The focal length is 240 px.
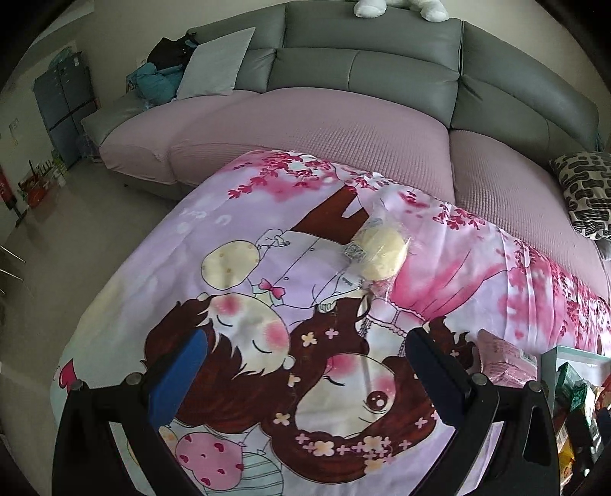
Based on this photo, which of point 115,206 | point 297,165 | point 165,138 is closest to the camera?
point 297,165

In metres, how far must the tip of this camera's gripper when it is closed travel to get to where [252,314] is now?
0.098

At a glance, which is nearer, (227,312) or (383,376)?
(383,376)

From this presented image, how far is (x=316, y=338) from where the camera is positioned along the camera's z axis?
20.5cm

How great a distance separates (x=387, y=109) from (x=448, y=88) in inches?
12.45

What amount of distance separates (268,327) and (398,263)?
0.442 feet

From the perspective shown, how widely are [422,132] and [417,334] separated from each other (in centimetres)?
63.1

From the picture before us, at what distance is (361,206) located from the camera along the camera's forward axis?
29.8 cm

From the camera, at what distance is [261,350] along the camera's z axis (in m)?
0.198

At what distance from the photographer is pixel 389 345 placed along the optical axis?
200mm

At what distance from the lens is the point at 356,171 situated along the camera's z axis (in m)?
0.360

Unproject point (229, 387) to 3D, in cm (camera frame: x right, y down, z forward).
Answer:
(-6.5, 10.9, 17.6)

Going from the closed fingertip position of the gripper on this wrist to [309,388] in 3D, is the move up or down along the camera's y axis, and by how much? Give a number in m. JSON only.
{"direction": "down", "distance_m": 0.073}

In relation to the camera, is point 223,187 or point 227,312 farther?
point 223,187

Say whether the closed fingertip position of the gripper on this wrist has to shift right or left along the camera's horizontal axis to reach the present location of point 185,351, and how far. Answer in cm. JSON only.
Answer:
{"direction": "left", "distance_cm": 4.9}

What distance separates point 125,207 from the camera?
1.077m

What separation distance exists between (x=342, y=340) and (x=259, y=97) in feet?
2.711

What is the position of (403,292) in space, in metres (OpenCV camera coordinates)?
(0.104, 0.031, 0.229)

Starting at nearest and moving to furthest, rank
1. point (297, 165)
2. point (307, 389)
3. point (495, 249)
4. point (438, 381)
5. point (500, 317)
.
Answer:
point (438, 381) < point (307, 389) < point (500, 317) < point (495, 249) < point (297, 165)

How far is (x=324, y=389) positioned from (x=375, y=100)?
837mm

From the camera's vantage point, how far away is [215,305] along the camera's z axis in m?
0.218

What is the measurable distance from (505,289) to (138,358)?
436 mm

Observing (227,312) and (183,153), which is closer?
(227,312)

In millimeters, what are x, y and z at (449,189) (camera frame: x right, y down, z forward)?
(292, -149, 392)

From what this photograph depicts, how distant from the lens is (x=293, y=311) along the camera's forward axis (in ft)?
0.712

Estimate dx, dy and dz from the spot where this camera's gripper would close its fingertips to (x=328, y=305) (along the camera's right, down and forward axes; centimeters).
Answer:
(2.3, 0.6, 8.9)

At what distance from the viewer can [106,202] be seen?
113.2 cm
